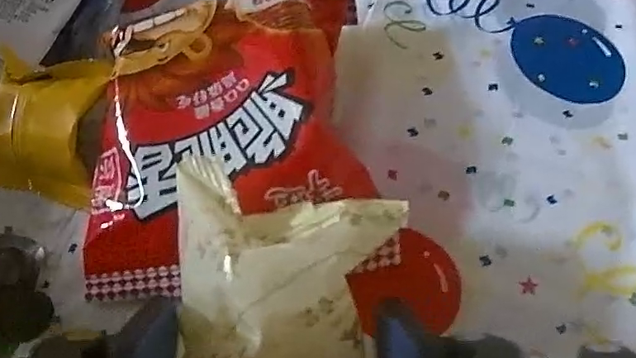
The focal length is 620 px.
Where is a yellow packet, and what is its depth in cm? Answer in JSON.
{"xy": [37, 113], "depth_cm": 20.6}
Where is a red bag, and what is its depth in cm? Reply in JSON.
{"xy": [230, 79], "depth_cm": 19.4}
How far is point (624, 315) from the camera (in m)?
0.161
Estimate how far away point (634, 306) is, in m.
0.162
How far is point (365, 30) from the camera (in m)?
0.229
